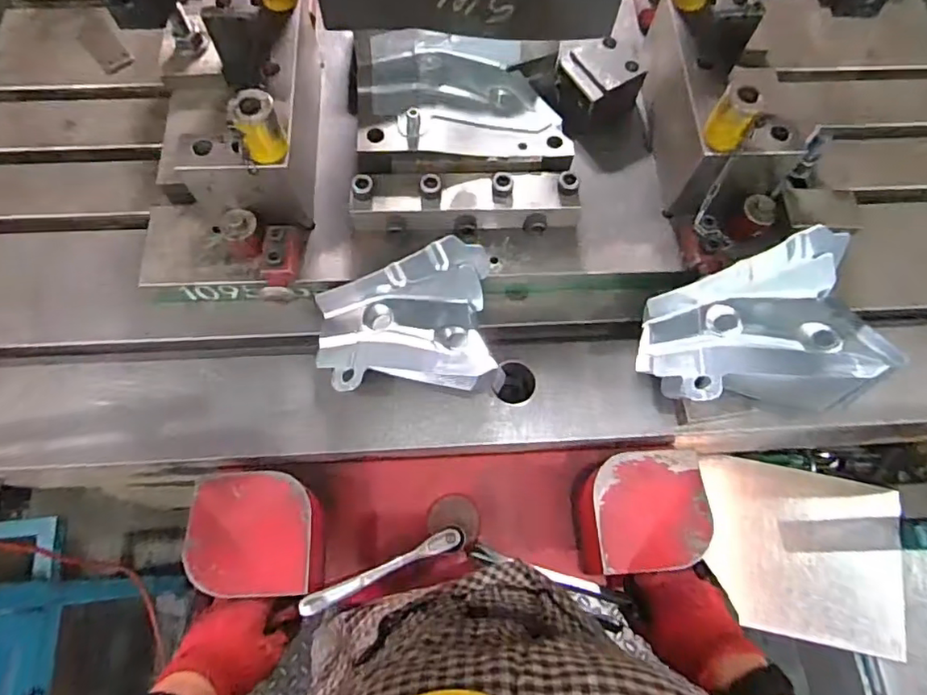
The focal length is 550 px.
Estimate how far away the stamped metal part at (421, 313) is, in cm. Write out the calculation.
Edges: (315, 366), (500, 366)
Real size ≈ 20.5 cm
Size in the image = 500 - 315 = 185 px
Depth = focal length · real size / size in the image = 550 · 20.5 / 185 = 60.9 cm
